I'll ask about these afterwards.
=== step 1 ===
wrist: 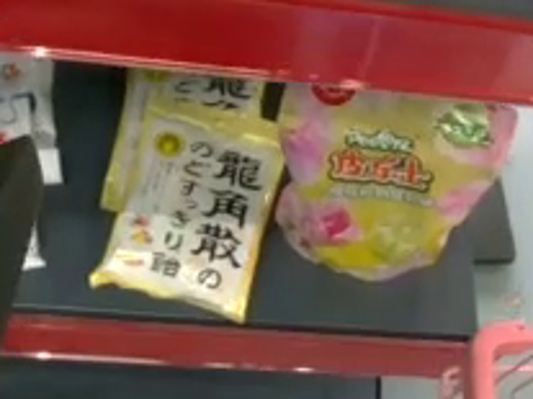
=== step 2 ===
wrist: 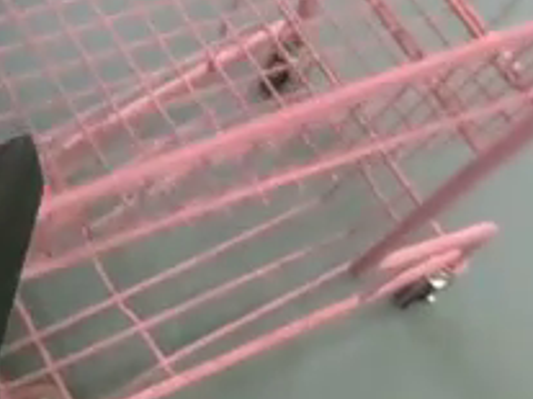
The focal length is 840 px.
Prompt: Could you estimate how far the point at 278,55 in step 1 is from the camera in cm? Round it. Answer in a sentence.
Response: Seen from the camera, the point at 278,55 in step 1 lies at a depth of 37 cm.

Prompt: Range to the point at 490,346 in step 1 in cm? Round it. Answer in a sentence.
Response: The distance between the lens and the point at 490,346 in step 1 is 50 cm.

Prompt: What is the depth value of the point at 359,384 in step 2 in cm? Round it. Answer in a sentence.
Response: The point at 359,384 in step 2 is at a depth of 109 cm.

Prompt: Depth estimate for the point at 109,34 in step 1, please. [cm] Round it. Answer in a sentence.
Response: The point at 109,34 in step 1 sits 36 cm from the camera.

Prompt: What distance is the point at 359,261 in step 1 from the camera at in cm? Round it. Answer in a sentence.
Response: The z-distance from the camera to the point at 359,261 in step 1 is 73 cm.

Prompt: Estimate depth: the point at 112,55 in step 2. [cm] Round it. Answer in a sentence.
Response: Seen from the camera, the point at 112,55 in step 2 lies at a depth of 116 cm.

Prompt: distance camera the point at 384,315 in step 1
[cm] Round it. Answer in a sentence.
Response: From the lens, the point at 384,315 in step 1 is about 74 cm away.

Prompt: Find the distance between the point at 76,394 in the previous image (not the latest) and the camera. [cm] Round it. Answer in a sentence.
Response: The point at 76,394 in the previous image (not the latest) is at a depth of 107 cm.

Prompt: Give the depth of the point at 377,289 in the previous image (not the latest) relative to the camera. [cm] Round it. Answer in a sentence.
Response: Seen from the camera, the point at 377,289 in the previous image (not the latest) lies at a depth of 74 cm.

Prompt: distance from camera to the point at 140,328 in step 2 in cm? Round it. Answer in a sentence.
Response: The point at 140,328 in step 2 lies at roughly 104 cm from the camera.

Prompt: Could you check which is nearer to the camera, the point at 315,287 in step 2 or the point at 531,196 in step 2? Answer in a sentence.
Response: In the depth comparison of the point at 315,287 in step 2 and the point at 531,196 in step 2, the closer one is the point at 315,287 in step 2.

